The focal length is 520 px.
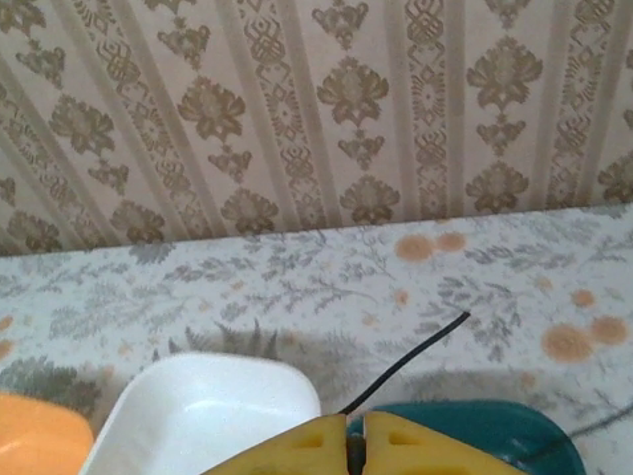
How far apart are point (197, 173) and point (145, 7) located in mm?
179

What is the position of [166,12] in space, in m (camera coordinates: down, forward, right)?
(-0.194, 0.456, -0.129)

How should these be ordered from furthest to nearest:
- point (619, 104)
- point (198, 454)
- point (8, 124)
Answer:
point (8, 124)
point (619, 104)
point (198, 454)

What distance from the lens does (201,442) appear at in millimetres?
441

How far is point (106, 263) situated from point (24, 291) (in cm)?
9.9

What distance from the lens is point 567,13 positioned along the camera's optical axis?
1.397ft

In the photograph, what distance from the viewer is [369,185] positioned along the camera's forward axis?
57.3 centimetres

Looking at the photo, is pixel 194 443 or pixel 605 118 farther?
pixel 605 118

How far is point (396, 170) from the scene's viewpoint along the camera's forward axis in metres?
0.557

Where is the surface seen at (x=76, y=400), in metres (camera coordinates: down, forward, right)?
(0.155, 0.502, -0.228)

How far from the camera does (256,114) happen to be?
52.1 centimetres

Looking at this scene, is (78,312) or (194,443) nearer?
(194,443)

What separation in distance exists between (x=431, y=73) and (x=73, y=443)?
1.490ft

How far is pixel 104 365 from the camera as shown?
525 millimetres

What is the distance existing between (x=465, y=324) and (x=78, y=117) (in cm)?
43.6

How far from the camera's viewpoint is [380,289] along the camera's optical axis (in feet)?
1.716

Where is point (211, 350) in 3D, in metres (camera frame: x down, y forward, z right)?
(0.111, 0.512, -0.102)

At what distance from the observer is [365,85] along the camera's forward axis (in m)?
0.490

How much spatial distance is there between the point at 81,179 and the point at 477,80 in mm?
440

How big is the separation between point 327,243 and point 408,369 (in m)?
0.183

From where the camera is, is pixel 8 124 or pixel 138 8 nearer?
pixel 138 8

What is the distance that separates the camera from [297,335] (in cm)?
50.4

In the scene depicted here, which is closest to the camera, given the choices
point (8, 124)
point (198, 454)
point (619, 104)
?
point (198, 454)
